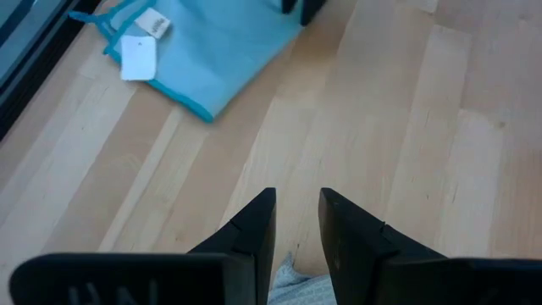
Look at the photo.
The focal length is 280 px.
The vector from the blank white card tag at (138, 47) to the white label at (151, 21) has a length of 1.5 in.
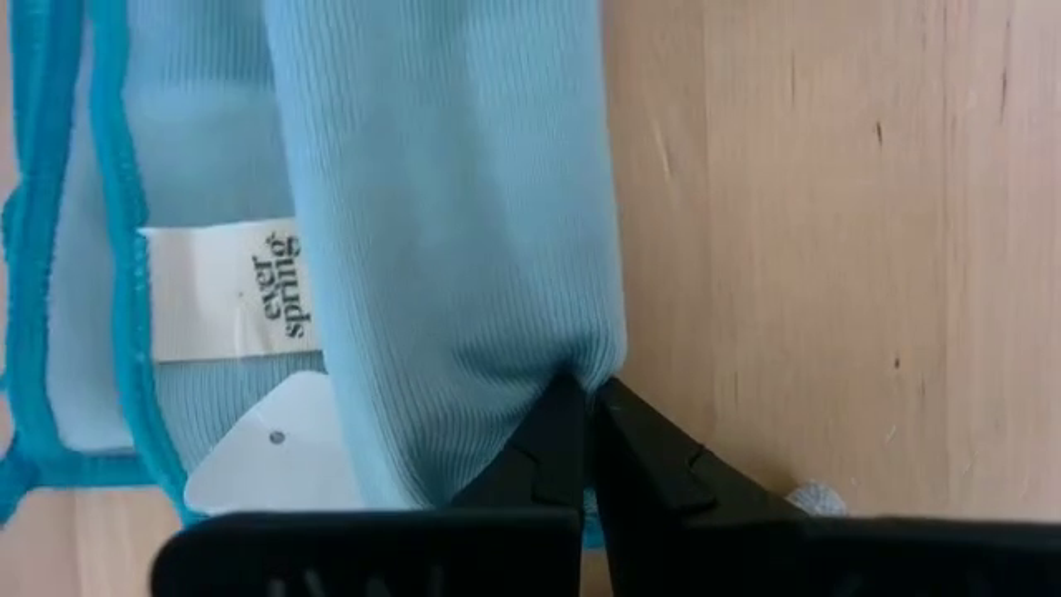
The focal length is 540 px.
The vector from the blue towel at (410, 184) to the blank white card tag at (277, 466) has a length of 2.3 in.
